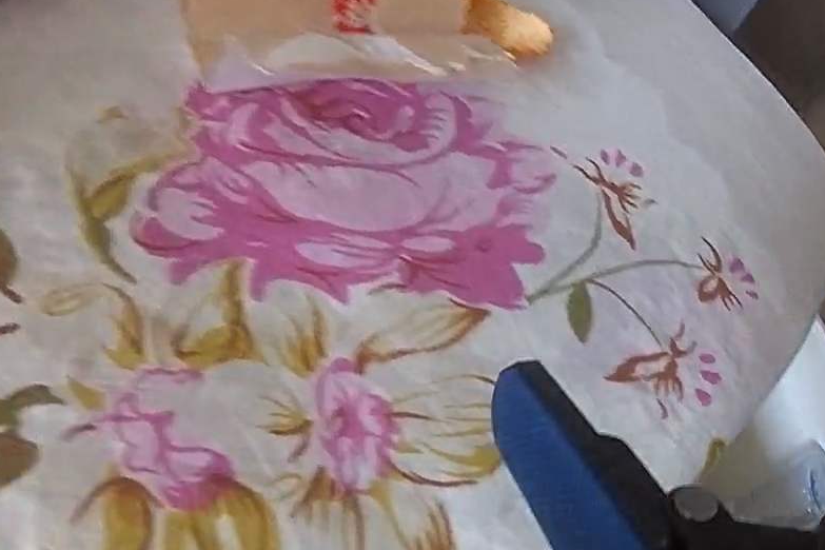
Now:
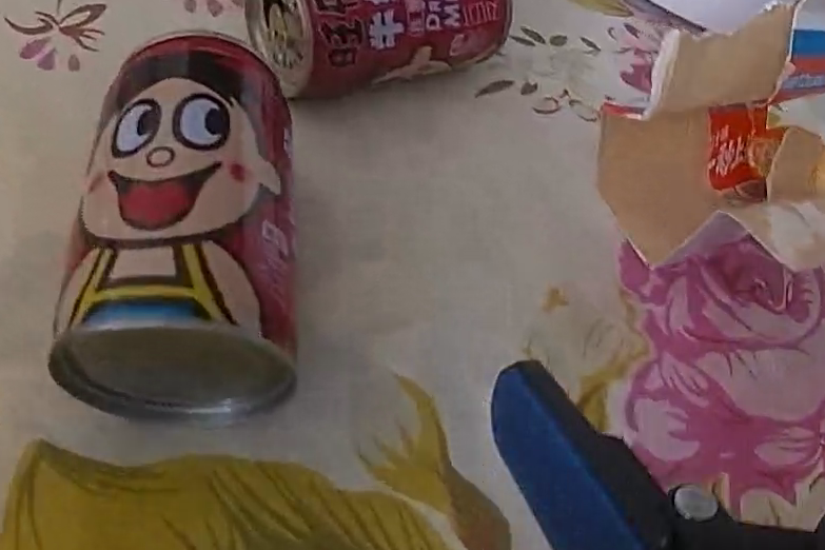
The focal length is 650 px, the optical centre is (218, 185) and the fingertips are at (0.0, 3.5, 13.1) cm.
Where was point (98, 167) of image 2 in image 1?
out of view
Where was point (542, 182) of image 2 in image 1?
[138, 35]
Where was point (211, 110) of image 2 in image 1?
out of view
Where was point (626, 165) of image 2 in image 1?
[211, 17]
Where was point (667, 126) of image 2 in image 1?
out of view
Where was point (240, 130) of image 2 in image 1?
out of view
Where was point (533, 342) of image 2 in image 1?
[79, 143]
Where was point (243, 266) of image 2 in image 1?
out of view
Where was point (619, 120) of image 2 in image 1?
out of view
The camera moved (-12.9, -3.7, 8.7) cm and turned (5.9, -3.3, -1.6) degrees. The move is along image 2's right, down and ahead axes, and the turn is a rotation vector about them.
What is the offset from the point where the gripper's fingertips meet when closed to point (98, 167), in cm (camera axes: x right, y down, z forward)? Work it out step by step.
Same point in image 1: out of view, so can't triangulate
Estimated depth ~ 14.0 cm
Right of the camera = (x - centre x) * depth / focal length = (98 - 218) * 14.0 / 650 = -2.6 cm
Down from the camera = (y - centre y) * depth / focal length = (167 - 185) * 14.0 / 650 = -0.4 cm
From the fingertips = (right, down, depth) - fingertips = (-2.6, -0.4, 14.0) - (0.0, 3.5, 13.1) = (-2.6, -3.9, 0.9) cm
Between the fingers? no
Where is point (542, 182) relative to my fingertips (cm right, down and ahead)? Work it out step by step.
Same point in image 1: (138, 35)
Lens distortion: too large to triangulate
Estimated depth ~ 20.5 cm
Right of the camera ~ 11.2 cm
Down from the camera ~ -0.1 cm
From the fingertips = (right, down, depth) - fingertips = (11.2, -0.1, 20.5) - (0.0, 3.5, 13.1) = (11.2, -3.6, 7.4) cm
Between the fingers? no
